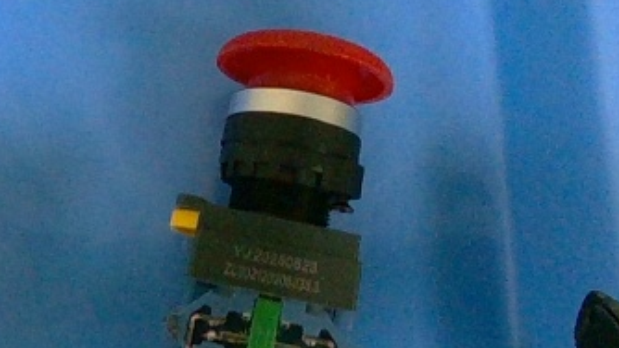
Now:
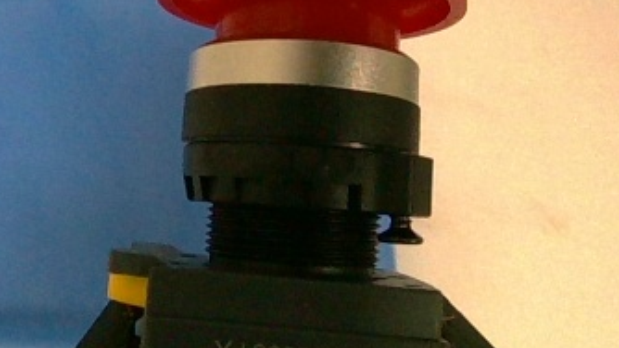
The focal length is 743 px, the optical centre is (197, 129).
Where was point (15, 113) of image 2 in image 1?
[7, 88]
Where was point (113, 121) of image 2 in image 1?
[172, 99]
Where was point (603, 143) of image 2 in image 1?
out of view
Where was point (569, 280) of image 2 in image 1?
out of view
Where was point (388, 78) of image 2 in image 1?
moved
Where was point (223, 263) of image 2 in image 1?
on the gripper
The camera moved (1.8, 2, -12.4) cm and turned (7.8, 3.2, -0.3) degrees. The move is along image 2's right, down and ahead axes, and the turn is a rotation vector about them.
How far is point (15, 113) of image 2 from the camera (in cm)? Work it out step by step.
Match in image 1: (7, 88)
Lens distortion: small
Corrected for the turn = (7, 88) rotated by (-7.8, -3.2, 0.3) degrees = (-38, 188)
Parallax in y = 188 − 113 = 75 px
Pixels from centre = 188 − 129 = 59 px
Depth = (focal length × move down − pixels from centre × move ahead) ÷ parallax = (743 × 2 − 59 × (-12.4)) ÷ 75 = (1486 − (-731.6)) ÷ 75 = 2217.6 ÷ 75 = 29.6 cm
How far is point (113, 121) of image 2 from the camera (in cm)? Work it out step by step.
Match in image 1: (172, 99)
Lens distortion: small
Corrected for the turn = (172, 99) rotated by (-7.8, -3.2, 0.3) degrees = (130, 200)
Parallax in y = 200 − 121 = 79 px
Pixels from centre = 200 − 129 = 71 px
Depth = (focal length × move down − pixels from centre × move ahead) ÷ parallax = (743 × 2 − 71 × (-12.4)) ÷ 79 = (1486 − (-880.4)) ÷ 79 = 2366.4 ÷ 79 = 30.0 cm
